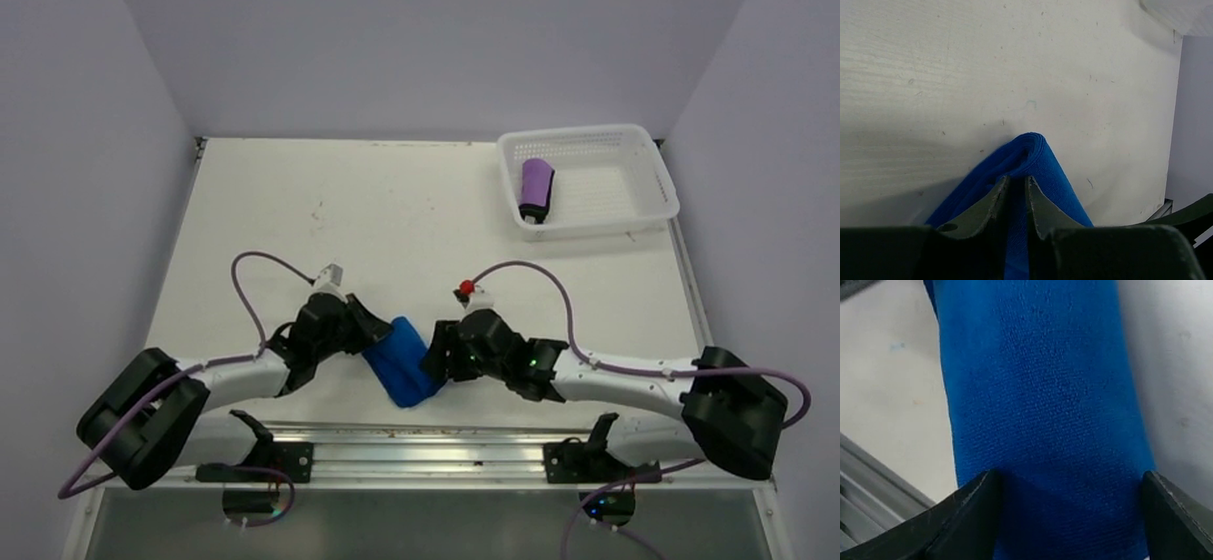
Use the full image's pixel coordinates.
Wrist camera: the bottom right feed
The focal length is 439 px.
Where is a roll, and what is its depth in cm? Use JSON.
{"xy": [1032, 367], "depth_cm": 14.4}
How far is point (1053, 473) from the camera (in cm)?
14.0
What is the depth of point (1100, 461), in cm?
14.1
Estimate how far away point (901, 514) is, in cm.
29.3
